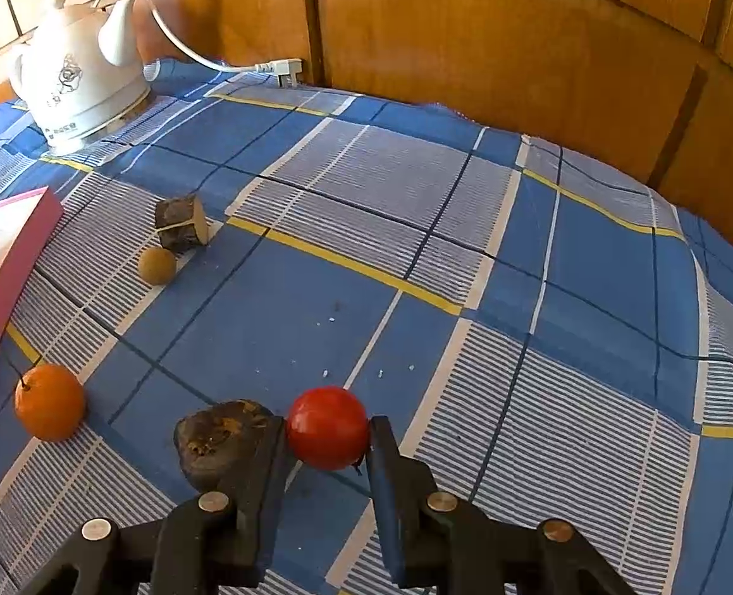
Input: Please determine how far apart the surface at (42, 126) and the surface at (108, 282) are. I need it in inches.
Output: 11.8 in
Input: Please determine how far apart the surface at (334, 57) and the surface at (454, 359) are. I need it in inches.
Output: 14.1 in
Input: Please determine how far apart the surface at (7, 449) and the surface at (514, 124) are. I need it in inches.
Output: 19.4 in
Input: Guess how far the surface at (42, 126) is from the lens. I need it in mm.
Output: 306 mm
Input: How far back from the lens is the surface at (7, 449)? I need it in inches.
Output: 5.5 in
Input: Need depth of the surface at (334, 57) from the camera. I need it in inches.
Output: 14.7 in
